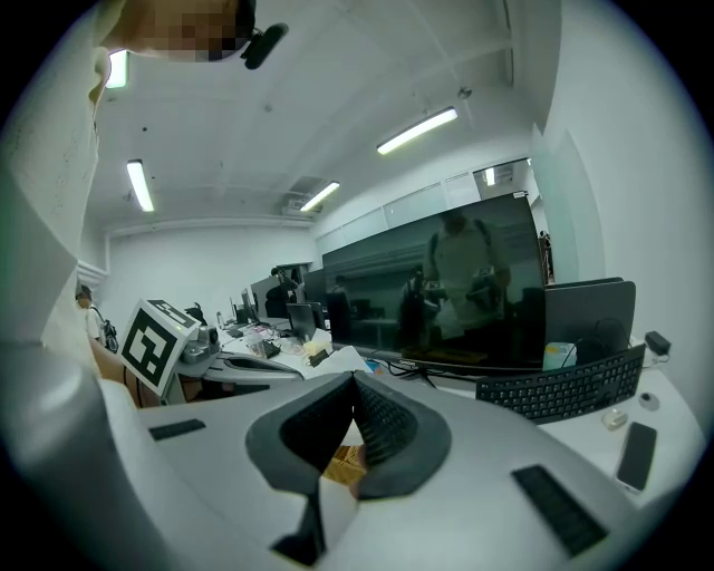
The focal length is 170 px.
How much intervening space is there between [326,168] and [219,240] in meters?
2.772

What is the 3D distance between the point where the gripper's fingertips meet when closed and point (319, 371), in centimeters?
9.2

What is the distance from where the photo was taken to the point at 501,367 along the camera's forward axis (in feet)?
0.859

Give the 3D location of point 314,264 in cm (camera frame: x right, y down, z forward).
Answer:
(-117.8, -63.4, 456.4)

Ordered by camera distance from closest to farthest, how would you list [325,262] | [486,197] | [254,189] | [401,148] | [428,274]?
[428,274] → [325,262] → [486,197] → [401,148] → [254,189]

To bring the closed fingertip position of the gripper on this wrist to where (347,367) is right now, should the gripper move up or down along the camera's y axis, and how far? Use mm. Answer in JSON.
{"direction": "down", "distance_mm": 37}

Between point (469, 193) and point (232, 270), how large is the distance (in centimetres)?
463.1

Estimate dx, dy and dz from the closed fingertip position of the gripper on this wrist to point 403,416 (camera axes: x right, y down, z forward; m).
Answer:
(0.026, 0.001, -0.048)

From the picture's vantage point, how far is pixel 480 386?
25.0 cm

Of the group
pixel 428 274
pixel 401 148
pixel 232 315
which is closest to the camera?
pixel 428 274

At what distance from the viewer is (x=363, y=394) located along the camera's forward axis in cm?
9.1

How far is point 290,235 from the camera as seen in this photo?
4155mm

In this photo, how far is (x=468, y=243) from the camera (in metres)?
0.304

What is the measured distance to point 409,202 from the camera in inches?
103.13

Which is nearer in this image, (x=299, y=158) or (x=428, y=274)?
(x=428, y=274)

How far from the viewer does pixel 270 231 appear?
3810mm

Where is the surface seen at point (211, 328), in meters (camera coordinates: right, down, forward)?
(-0.172, 0.048, 0.160)

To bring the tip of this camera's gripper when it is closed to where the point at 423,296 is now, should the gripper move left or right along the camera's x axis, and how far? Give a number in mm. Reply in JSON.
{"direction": "right", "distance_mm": 163}

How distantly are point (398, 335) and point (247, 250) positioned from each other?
13.453ft

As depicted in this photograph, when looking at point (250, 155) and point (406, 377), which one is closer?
point (406, 377)

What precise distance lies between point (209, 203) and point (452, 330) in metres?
4.539

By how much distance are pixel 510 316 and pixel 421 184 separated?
2.870 meters

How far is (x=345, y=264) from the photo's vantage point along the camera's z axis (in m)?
0.540

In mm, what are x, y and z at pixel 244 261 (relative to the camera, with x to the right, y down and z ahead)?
(-2525, -594, 3383)

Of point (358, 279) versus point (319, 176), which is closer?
point (358, 279)

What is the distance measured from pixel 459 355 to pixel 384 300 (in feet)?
0.746

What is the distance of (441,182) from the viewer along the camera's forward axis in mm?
2205
